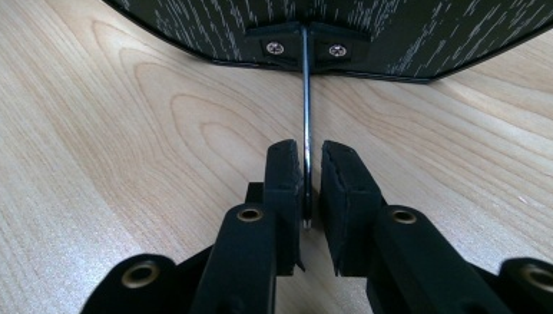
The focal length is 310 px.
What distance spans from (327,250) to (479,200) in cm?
5.8

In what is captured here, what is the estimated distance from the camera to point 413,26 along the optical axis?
0.10 meters

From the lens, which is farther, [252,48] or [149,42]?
[149,42]

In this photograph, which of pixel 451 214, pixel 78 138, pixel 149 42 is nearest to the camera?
pixel 451 214

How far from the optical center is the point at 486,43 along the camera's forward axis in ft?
0.35

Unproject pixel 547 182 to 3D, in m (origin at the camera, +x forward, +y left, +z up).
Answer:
(0.111, -0.099, -0.009)

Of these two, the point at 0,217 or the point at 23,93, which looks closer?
the point at 0,217

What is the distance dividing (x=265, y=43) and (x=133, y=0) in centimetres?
4.6

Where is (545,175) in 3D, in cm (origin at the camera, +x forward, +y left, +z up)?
(11.2, -9.9, -0.7)

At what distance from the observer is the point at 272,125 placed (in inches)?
5.03

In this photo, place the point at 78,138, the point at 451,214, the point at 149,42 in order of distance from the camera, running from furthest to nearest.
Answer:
1. the point at 149,42
2. the point at 78,138
3. the point at 451,214

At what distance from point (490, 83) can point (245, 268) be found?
0.14m

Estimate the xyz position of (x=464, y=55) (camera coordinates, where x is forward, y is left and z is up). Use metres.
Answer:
(0.115, -0.071, 0.038)

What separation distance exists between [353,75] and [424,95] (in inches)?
1.26

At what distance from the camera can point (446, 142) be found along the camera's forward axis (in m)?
0.12

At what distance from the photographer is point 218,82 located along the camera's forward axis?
0.14m

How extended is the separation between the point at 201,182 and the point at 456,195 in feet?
0.30

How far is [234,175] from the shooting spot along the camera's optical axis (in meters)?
0.12

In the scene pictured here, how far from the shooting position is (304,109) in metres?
0.10

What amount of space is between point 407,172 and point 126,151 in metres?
0.11

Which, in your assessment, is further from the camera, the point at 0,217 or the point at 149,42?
the point at 149,42

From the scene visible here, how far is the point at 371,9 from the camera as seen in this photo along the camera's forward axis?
0.10 m

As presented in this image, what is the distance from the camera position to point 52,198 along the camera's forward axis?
0.12 meters
